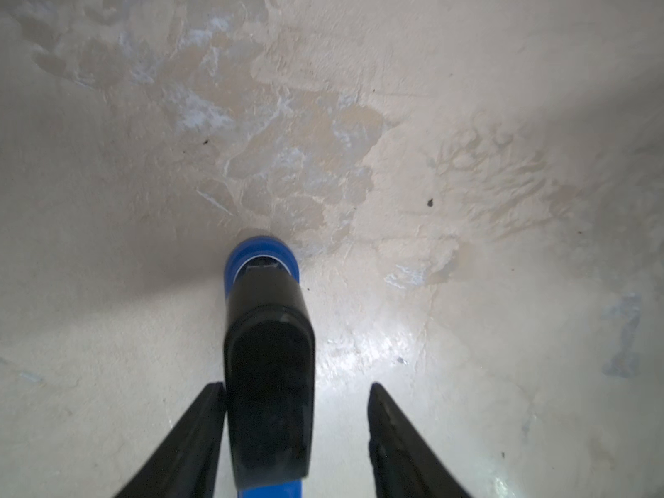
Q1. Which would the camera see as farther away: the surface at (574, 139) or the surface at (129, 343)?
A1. the surface at (574, 139)

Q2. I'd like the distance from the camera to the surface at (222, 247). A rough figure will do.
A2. 0.13 m

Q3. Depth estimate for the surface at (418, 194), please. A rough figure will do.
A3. 0.16 m

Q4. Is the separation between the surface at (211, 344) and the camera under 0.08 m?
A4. no

